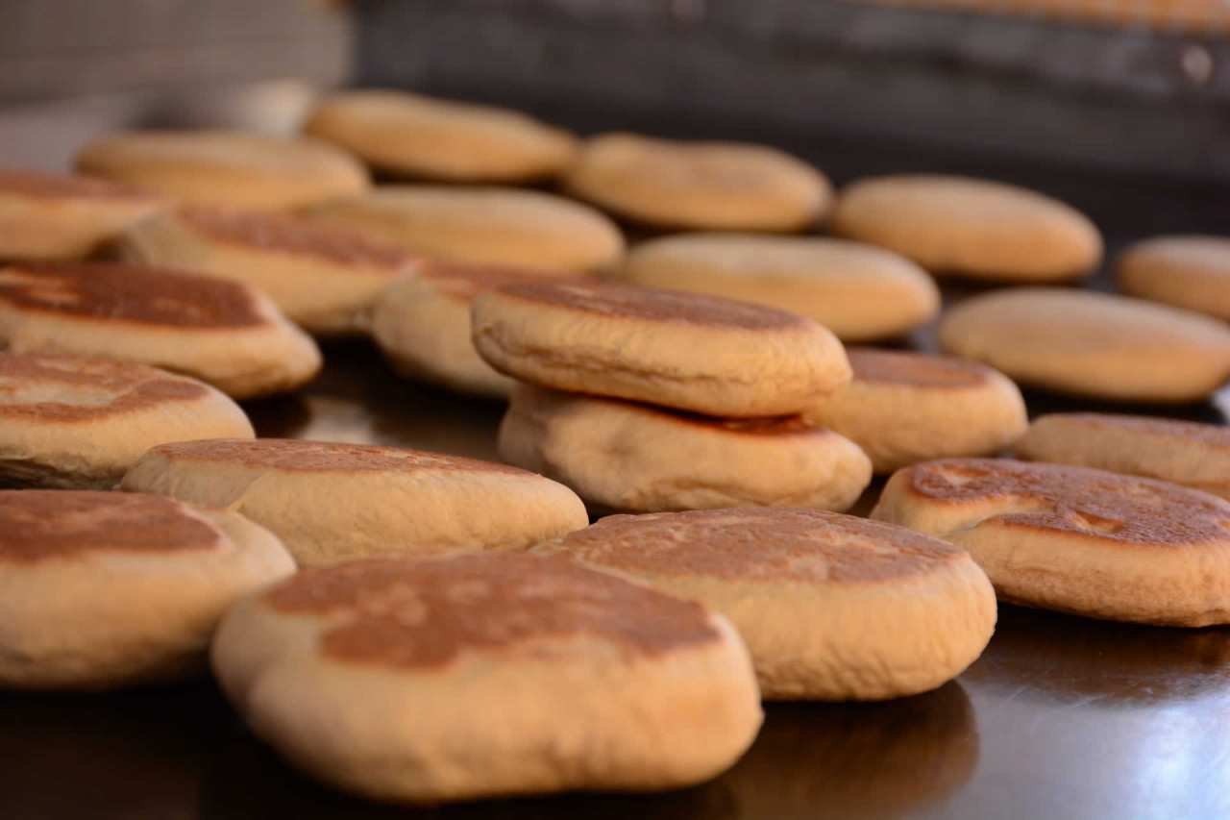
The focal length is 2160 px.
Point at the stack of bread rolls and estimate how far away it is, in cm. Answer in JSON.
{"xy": [669, 398], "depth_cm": 49.8}
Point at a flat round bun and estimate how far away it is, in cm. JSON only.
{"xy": [486, 680], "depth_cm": 35.8}
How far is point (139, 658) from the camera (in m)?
0.392
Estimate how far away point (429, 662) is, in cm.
35.9
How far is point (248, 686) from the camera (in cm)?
36.9
